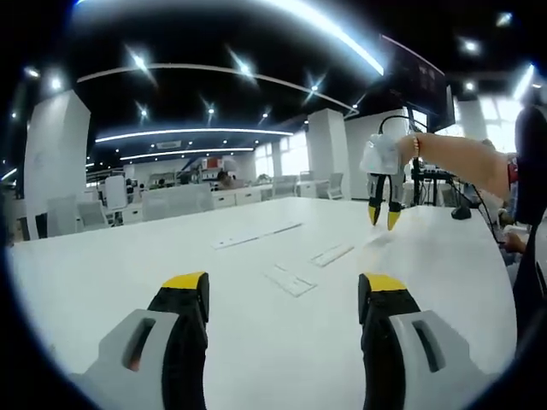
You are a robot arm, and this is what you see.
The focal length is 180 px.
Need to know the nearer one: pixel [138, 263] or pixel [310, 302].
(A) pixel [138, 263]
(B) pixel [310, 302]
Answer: B
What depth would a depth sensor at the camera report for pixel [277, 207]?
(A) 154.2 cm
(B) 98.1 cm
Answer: B
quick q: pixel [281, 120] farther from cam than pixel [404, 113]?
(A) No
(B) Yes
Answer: B
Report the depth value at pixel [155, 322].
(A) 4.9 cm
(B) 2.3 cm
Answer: A
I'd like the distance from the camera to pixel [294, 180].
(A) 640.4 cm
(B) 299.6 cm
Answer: B
